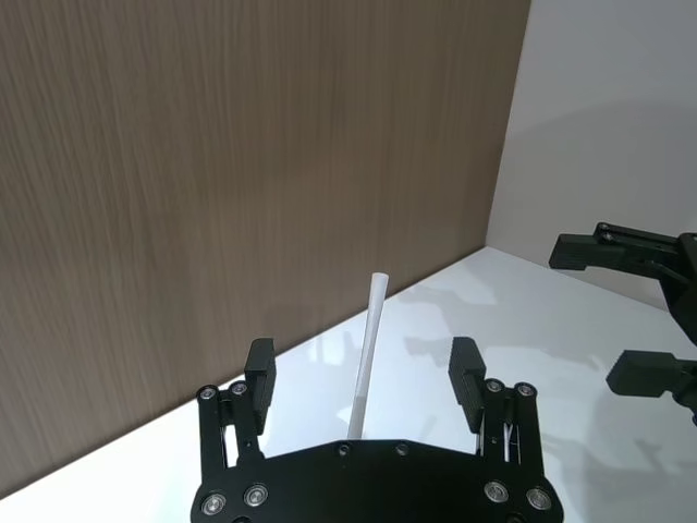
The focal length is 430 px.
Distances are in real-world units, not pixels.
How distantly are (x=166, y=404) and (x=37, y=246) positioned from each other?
7.53 inches

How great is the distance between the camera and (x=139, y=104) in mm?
291

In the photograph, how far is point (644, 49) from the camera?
1.706ft

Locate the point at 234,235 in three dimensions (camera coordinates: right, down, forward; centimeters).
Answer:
(-10.2, -2.5, 38.7)

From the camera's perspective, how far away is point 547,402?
43.5cm

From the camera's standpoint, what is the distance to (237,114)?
0.35 m

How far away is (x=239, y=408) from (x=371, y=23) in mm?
387

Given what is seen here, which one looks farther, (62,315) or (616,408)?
(616,408)

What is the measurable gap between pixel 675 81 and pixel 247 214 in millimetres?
526

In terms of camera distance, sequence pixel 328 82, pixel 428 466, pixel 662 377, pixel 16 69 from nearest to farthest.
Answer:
pixel 428 466 → pixel 662 377 → pixel 16 69 → pixel 328 82

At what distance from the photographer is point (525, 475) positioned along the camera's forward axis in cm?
12.4

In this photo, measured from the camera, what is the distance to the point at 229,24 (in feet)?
1.03

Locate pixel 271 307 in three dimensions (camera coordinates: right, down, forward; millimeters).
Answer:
(-80, 47, 455)

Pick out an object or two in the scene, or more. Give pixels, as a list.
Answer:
- straw (370,339)

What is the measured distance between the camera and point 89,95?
0.27 meters

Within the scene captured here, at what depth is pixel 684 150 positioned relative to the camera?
1.715ft

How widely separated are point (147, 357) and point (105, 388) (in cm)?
3.9
